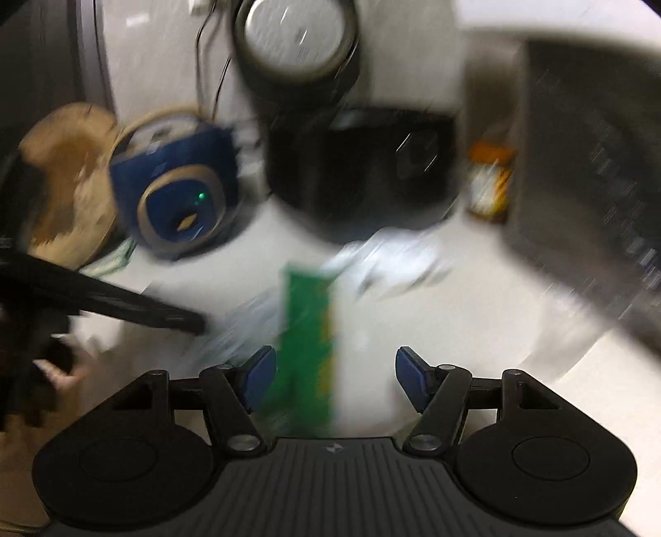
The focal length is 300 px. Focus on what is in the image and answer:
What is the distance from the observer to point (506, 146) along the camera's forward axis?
388mm

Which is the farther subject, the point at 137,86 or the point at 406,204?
the point at 137,86

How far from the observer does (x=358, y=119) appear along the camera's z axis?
0.999 ft

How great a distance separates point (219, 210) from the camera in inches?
16.10

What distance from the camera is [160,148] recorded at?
331 mm

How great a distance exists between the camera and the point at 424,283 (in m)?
0.335

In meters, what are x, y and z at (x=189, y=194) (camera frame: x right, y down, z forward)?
(-0.196, -0.107, 0.367)

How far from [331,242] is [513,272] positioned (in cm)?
23.9

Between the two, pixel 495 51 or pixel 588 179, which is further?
pixel 495 51

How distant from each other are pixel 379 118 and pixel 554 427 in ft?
1.073

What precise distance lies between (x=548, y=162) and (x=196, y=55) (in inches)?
24.69

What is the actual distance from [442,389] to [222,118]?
2.124 ft

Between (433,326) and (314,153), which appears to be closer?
(433,326)

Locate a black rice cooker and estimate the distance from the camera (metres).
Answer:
(355,182), 0.343 metres

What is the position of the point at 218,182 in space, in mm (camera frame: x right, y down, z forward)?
(-165, -129, 397)

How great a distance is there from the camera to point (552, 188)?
24.8 cm

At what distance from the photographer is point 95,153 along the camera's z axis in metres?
0.405

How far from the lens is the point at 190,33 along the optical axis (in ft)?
1.372
